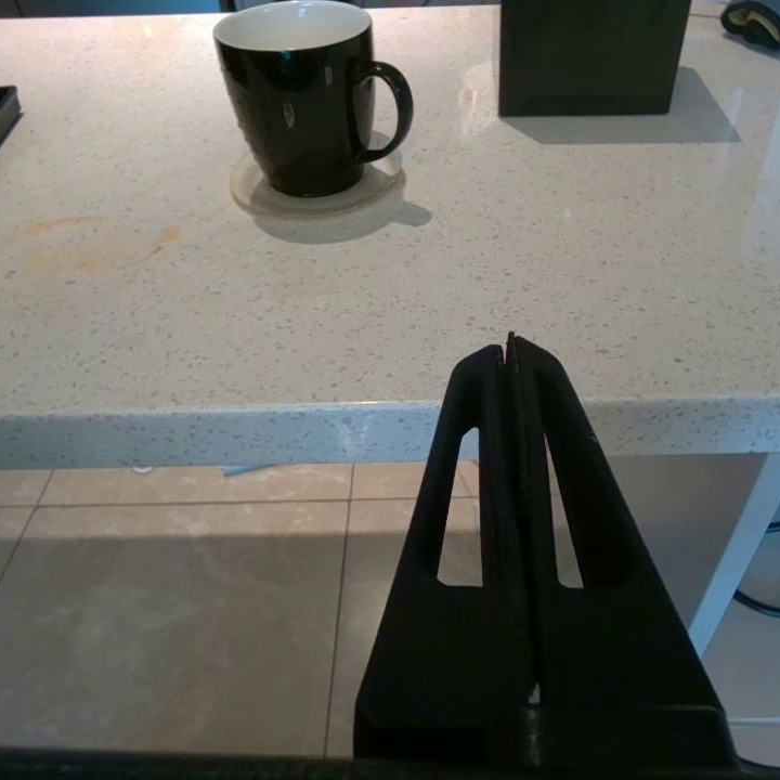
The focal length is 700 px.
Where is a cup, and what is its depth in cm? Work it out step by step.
Pixel: (300, 99)
Endpoints: (237, 120), (391, 67)
Span in pixels = sqrt((391 - 237)**2 + (120 - 67)**2) = 163 px
True span ~ 9.1 cm
Distance from the camera = focal length * true span / span in pixels = 700 * 9.1 / 163 = 39.1 cm
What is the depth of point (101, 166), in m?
0.45
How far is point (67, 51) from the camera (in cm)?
59.5
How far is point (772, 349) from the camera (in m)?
0.31
